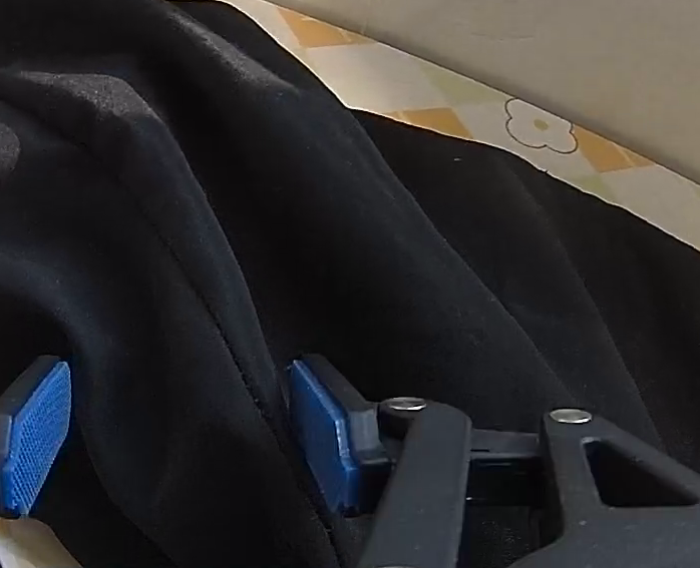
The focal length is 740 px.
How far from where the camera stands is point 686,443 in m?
0.223

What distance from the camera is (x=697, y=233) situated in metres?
0.327

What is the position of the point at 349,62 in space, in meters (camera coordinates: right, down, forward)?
(0.002, -0.111, 0.369)

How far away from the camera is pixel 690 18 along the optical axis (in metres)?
0.304

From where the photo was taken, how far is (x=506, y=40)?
0.351m

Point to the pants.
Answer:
(2, 126)

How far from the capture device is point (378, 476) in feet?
0.318

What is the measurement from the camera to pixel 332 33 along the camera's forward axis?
1.248ft

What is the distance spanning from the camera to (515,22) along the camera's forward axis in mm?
342

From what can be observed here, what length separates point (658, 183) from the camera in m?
0.345
